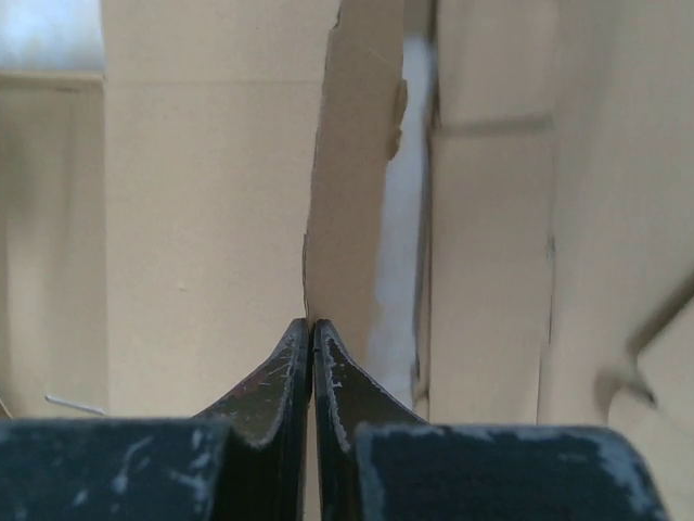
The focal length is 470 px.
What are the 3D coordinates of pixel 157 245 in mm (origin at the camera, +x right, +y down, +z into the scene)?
(-107, -8, 259)

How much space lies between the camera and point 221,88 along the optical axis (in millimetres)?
237

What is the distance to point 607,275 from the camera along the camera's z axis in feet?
0.825

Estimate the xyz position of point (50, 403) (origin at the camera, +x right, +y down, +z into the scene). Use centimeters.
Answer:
(-25.6, 12.3, 38.9)

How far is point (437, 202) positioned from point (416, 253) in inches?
1.85

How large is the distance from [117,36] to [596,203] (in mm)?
270

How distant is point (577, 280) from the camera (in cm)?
25.0

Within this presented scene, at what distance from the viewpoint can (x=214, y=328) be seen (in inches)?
10.18

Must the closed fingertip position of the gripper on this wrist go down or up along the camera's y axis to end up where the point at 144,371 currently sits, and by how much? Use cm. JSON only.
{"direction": "down", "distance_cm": 4.5}

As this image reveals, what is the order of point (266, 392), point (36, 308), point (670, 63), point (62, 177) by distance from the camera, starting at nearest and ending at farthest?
point (266, 392) < point (670, 63) < point (62, 177) < point (36, 308)

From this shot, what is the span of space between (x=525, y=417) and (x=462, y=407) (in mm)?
34

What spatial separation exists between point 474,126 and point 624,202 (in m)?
0.085

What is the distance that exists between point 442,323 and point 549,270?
0.064 metres

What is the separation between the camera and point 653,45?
0.231 meters

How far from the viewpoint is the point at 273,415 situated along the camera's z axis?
76mm

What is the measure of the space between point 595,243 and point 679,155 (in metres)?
0.056

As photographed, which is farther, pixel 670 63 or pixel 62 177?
pixel 62 177

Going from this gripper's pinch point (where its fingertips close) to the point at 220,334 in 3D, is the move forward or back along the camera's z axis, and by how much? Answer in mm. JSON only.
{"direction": "forward", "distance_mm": 110}

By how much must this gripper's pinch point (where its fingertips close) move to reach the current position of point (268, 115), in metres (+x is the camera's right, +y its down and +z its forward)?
(-0.029, -0.094, 0.084)

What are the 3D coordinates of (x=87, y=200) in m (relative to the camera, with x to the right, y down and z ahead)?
(-0.198, -0.046, 0.346)

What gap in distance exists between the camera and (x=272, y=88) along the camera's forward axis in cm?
23.0

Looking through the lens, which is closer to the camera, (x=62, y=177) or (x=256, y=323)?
(x=256, y=323)

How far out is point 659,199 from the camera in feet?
0.791

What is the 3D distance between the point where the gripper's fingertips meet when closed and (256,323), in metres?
0.111

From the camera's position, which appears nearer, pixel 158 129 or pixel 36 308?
pixel 158 129

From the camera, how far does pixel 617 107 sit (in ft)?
0.782

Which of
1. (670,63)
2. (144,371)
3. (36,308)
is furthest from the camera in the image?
(36,308)
